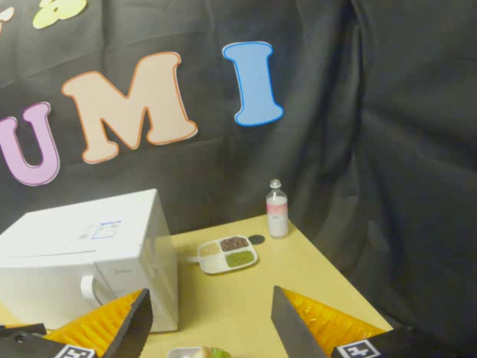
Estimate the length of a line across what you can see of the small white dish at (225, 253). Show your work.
Real size ≈ 17.8 cm
Edge pixels: (192, 262), (254, 248)
Size in the image = √((254 - 192)² + (262 - 248)²) = 64 px
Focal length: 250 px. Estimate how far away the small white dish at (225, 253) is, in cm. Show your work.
Depth = focal length × real size / size in the image = 250 × 17.8 / 64 = 69.5 cm
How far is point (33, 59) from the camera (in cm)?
51.8
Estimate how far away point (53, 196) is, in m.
0.720
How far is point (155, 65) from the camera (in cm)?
59.6
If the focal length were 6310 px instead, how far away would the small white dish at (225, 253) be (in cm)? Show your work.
Depth = focal length × real size / size in the image = 6310 × 17.8 / 64 = 1755.0 cm
